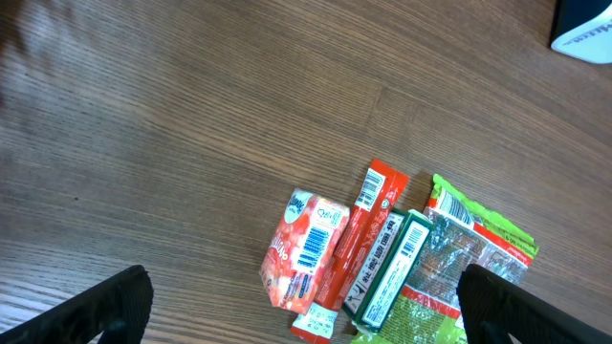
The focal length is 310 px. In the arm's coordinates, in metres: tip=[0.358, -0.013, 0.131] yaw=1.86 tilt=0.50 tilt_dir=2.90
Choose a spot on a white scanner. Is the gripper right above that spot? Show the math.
White scanner: at (584, 34)
Where the gripper would land: (254, 211)
Error right in the picture ~ 0.286 m
Error up in the picture ~ 0.153 m
Picture right, in the arm's axes = (cos(yaw), sin(yaw)) = (cos(1.86), sin(1.86)) = (-0.285, 0.958)
Picture up, in the arm's axes = (-sin(yaw), cos(yaw)) = (-0.958, -0.285)
Move = error right * picture right + error up * picture up = 0.286 * (-0.285, 0.958) + 0.153 * (-0.958, -0.285) = (-0.228, 0.230) m
Goal = tip + move = (0.358, -0.013) + (-0.228, 0.230) = (0.130, 0.217) m
Distance to move = sqrt((-0.228)**2 + 0.230**2) = 0.324 m
Lined up (within 0.02 m)? 0.324 >= 0.02, so no
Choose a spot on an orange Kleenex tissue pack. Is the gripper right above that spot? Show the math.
Orange Kleenex tissue pack: at (301, 253)
Where the gripper would land: (254, 211)
Error right in the picture ~ 0.023 m
Error up in the picture ~ -0.018 m
Picture right, in the arm's axes = (cos(yaw), sin(yaw)) = (cos(1.86), sin(1.86)) = (-0.285, 0.958)
Picture up, in the arm's axes = (-sin(yaw), cos(yaw)) = (-0.958, -0.285)
Move = error right * picture right + error up * picture up = 0.023 * (-0.285, 0.958) + (-0.018) * (-0.958, -0.285) = (0.011, 0.027) m
Goal = tip + move = (0.358, -0.013) + (0.011, 0.027) = (0.369, 0.014) m
Distance to move = sqrt(0.011**2 + 0.027**2) = 0.029 m
Lined up (within 0.02 m)? 0.029 >= 0.02, so no
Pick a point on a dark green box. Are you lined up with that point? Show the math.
Dark green box: at (388, 268)
Where the gripper would land: (254, 211)
Error right in the picture ~ 0.094 m
Error up in the picture ~ -0.041 m
Picture right, in the arm's axes = (cos(yaw), sin(yaw)) = (cos(1.86), sin(1.86)) = (-0.285, 0.958)
Picture up, in the arm's axes = (-sin(yaw), cos(yaw)) = (-0.958, -0.285)
Move = error right * picture right + error up * picture up = 0.094 * (-0.285, 0.958) + (-0.041) * (-0.958, -0.285) = (0.012, 0.102) m
Goal = tip + move = (0.358, -0.013) + (0.012, 0.102) = (0.370, 0.089) m
Distance to move = sqrt(0.012**2 + 0.102**2) = 0.103 m
Lined up (within 0.02 m)? 0.103 >= 0.02, so no
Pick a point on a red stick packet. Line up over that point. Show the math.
Red stick packet: at (354, 249)
Where the gripper would land: (254, 211)
Error right in the picture ~ 0.077 m
Error up in the picture ~ -0.032 m
Picture right, in the arm's axes = (cos(yaw), sin(yaw)) = (cos(1.86), sin(1.86)) = (-0.285, 0.958)
Picture up, in the arm's axes = (-sin(yaw), cos(yaw)) = (-0.958, -0.285)
Move = error right * picture right + error up * picture up = 0.077 * (-0.285, 0.958) + (-0.032) * (-0.958, -0.285) = (0.009, 0.083) m
Goal = tip + move = (0.358, -0.013) + (0.009, 0.083) = (0.367, 0.070) m
Distance to move = sqrt(0.009**2 + 0.083**2) = 0.083 m
Lined up to begin with (within 0.02 m)? 0.083 >= 0.02, so no
